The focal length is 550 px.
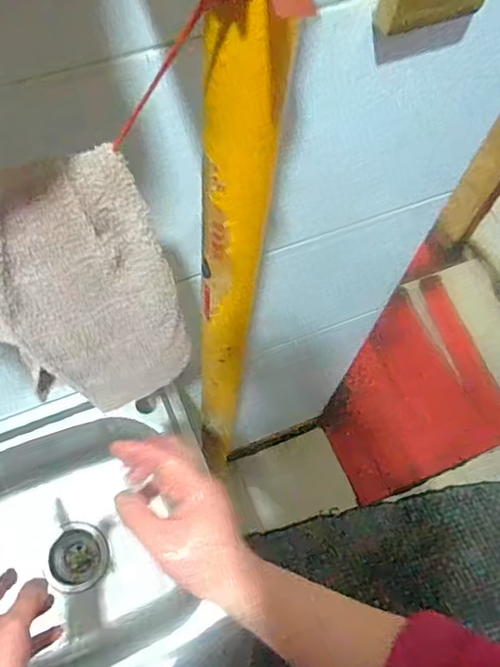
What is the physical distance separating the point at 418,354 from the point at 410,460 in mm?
367

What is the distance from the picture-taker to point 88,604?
2.772ft

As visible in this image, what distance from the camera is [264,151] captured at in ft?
1.098

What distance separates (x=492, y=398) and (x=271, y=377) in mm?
797

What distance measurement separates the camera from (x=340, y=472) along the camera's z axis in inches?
61.68

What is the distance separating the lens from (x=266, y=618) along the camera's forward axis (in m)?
0.419

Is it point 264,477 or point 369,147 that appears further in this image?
point 264,477

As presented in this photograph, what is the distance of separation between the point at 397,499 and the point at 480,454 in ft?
0.918

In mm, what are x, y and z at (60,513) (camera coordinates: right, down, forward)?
(-317, 301, 877)

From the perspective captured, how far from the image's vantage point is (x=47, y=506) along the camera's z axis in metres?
0.874

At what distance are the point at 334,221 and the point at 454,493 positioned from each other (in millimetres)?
1070

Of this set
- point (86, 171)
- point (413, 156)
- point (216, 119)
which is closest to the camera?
point (86, 171)

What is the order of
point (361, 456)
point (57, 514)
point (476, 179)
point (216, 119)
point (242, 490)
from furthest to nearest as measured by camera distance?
point (476, 179) → point (361, 456) → point (242, 490) → point (57, 514) → point (216, 119)

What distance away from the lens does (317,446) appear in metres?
1.589

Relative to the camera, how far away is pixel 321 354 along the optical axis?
4.177 ft

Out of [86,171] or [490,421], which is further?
[490,421]

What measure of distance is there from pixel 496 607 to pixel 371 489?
450 millimetres

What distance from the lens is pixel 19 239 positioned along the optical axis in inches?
11.54

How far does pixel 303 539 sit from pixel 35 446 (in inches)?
37.43

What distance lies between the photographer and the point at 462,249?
197.7 cm

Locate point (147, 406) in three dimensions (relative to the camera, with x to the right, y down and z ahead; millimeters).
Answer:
(-154, 109, 794)

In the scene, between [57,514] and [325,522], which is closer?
[57,514]

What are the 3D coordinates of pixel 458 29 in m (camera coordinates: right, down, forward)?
(0.185, -0.271, 0.515)
